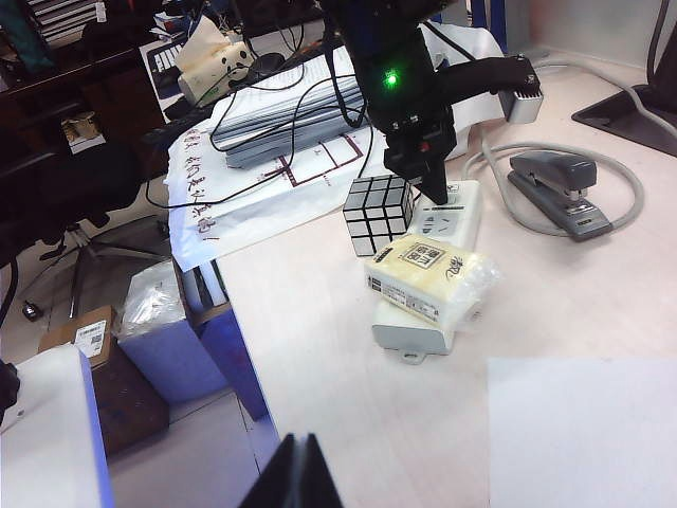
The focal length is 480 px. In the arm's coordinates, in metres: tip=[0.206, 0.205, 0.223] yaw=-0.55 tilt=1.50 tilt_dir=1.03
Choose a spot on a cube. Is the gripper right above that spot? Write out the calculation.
Cube: at (378, 214)
Going straight down, the gripper lands: below the image
Error right in the image ≈ -0.001 m
Error up in the image ≈ 0.324 m
Image right, in the arm's axes = (cos(yaw), sin(yaw)) = (cos(-0.55), sin(-0.55)) = (0.853, -0.523)
Image up, in the arm's axes = (-sin(yaw), cos(yaw)) = (0.523, 0.853)
Move = error right × image right + error up × image up = -0.001 × (0.853, -0.523) + 0.324 × (0.523, 0.853) = (0.169, 0.277) m
Target = tip + move = (0.206, 0.205) + (0.169, 0.277) = (0.375, 0.482) m
Distance to move = √(0.169² + 0.277²) = 0.324 m
Lined up (within 0.02 m)? 0.324 ≥ 0.02, so no
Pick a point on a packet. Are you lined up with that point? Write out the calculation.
Packet: at (425, 276)
Going straight down, the gripper lands: below the image
Error right in the image ≈ 0.031 m
Error up in the image ≈ 0.208 m
Image right, in the arm's axes = (cos(yaw), sin(yaw)) = (cos(-0.55), sin(-0.55)) = (0.853, -0.523)
Image up, in the arm's axes = (-sin(yaw), cos(yaw)) = (0.523, 0.853)
Move = error right × image right + error up × image up = 0.031 × (0.853, -0.523) + 0.208 × (0.523, 0.853) = (0.135, 0.161) m
Target = tip + move = (0.206, 0.205) + (0.135, 0.161) = (0.341, 0.366) m
Distance to move = √(0.135² + 0.161²) = 0.210 m
Lined up (within 0.02 m)? 0.210 ≥ 0.02, so no
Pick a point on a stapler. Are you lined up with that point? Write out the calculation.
Stapler: at (561, 189)
Going straight down, the gripper lands: below the image
Error right in the image ≈ 0.161 m
Error up in the image ≈ 0.326 m
Image right, in the arm's axes = (cos(yaw), sin(yaw)) = (cos(-0.55), sin(-0.55)) = (0.853, -0.523)
Image up, in the arm's axes = (-sin(yaw), cos(yaw)) = (0.523, 0.853)
Move = error right × image right + error up × image up = 0.161 × (0.853, -0.523) + 0.326 × (0.523, 0.853) = (0.308, 0.194) m
Target = tip + move = (0.206, 0.205) + (0.308, 0.194) = (0.514, 0.399) m
Distance to move = √(0.308² + 0.194²) = 0.364 m
Lined up (within 0.02 m)? 0.364 ≥ 0.02, so no
